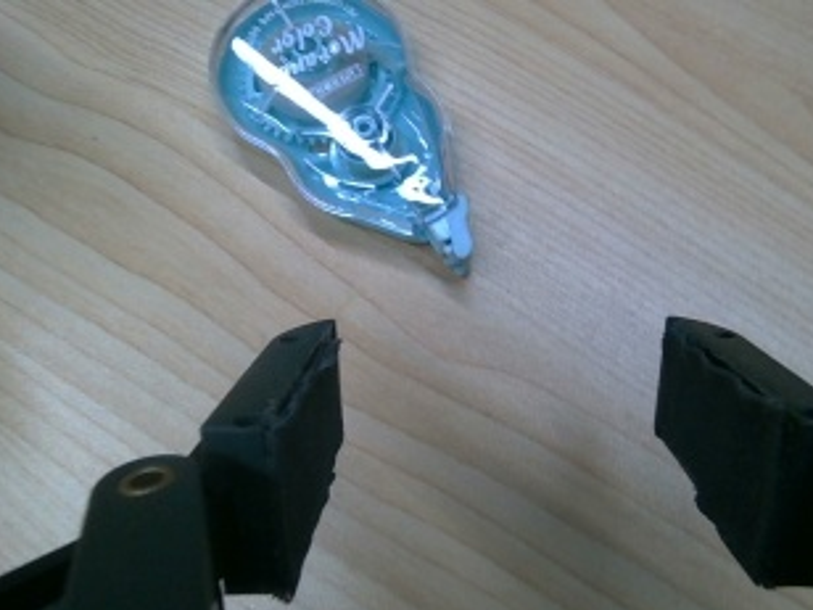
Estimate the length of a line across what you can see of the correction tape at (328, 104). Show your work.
Real span ≈ 3.9 cm
Edges: (288, 171), (430, 102)
Span in pixels = √((430 − 288)² + (171 − 102)²) = 158 px
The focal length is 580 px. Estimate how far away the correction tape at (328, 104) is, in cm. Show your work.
Distance = focal length × real span ÷ span in pixels = 580 × 3.9 ÷ 158 = 14.3 cm
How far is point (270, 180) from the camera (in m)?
0.149
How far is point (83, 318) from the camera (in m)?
0.138
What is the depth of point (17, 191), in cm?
14.8
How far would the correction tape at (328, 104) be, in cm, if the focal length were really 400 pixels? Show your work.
Distance = focal length × real span ÷ span in pixels = 400 × 3.9 ÷ 158 = 9.9 cm
